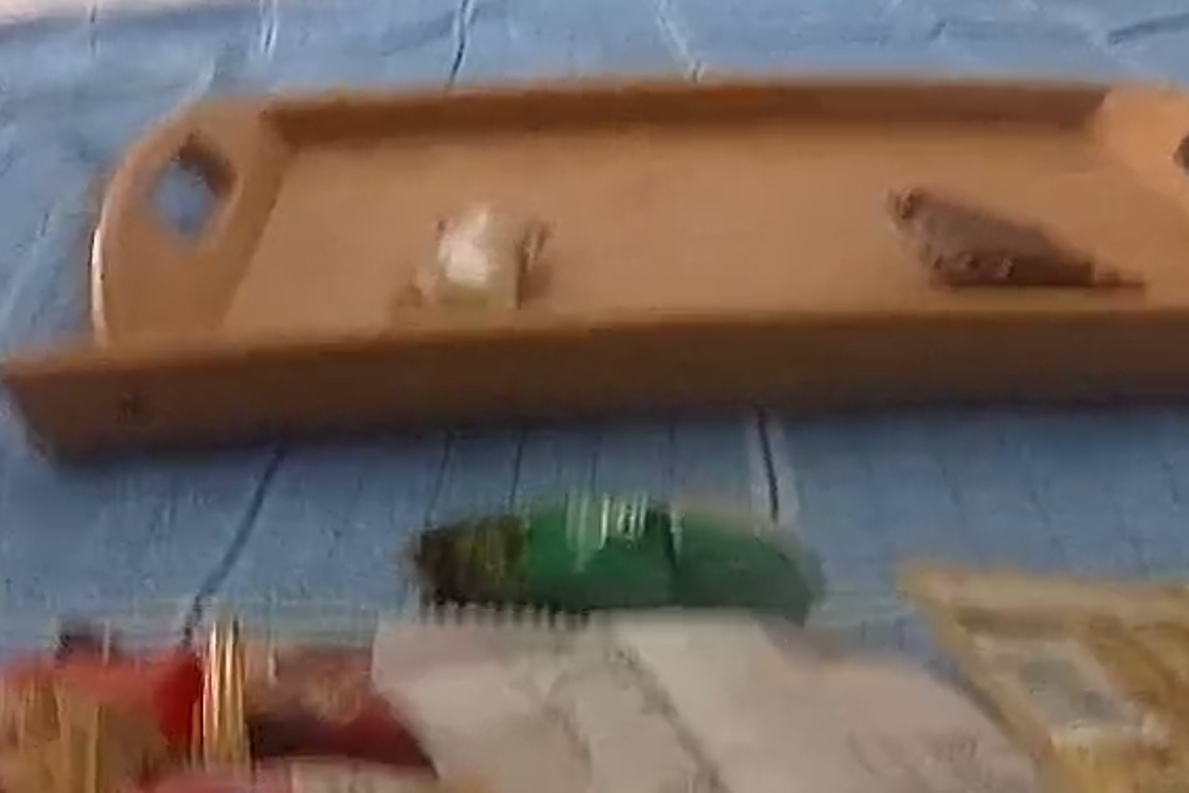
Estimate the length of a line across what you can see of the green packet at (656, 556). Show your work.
Real size ≈ 6.7 cm
Edge pixels: (411, 549), (815, 562)
Apparent size = √((815 − 411)² + (562 − 549)²) = 404 px
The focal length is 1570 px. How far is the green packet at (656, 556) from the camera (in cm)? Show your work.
Depth = focal length × real size / apparent size = 1570 × 6.7 / 404 = 26.0 cm
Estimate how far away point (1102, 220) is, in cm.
48.6
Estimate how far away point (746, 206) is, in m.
0.483
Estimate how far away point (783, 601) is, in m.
0.258
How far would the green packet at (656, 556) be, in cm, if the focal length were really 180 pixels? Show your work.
Depth = focal length × real size / apparent size = 180 × 6.7 / 404 = 3.0 cm
